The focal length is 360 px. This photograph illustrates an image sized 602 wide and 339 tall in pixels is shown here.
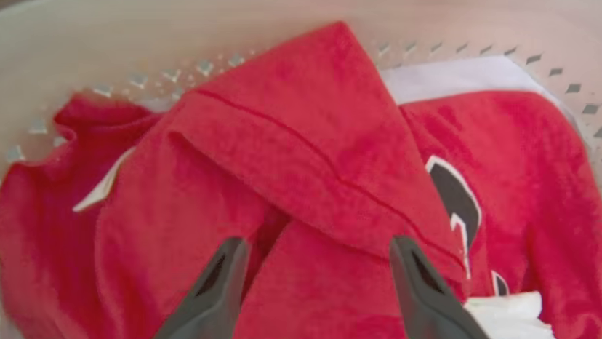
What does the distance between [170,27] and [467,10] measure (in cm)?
11.7

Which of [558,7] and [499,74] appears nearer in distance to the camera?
[558,7]

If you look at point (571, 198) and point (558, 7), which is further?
point (571, 198)

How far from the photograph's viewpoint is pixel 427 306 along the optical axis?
0.244 ft

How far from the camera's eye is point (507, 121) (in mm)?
175

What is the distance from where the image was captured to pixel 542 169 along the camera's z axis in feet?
0.567

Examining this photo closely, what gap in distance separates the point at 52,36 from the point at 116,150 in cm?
4.7

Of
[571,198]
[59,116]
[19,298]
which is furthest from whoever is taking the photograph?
[571,198]

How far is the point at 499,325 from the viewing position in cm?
14.5

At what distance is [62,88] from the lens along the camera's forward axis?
0.132m

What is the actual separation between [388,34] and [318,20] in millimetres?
33

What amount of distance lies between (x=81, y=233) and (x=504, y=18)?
0.632 ft

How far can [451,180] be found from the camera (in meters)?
0.145

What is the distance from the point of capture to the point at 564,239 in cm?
16.5

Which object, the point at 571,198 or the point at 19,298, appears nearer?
the point at 19,298

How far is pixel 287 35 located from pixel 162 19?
0.159 feet

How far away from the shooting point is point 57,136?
5.73 inches

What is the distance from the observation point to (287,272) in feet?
0.386

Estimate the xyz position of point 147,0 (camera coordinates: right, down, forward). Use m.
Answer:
(-0.048, -0.053, 0.119)

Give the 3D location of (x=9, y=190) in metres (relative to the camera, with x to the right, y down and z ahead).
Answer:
(-0.102, 0.007, 0.124)

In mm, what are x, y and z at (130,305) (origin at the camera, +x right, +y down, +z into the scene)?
(-61, 48, 121)

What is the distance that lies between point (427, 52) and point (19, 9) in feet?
0.499

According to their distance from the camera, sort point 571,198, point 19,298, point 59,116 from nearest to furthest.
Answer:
1. point 19,298
2. point 59,116
3. point 571,198
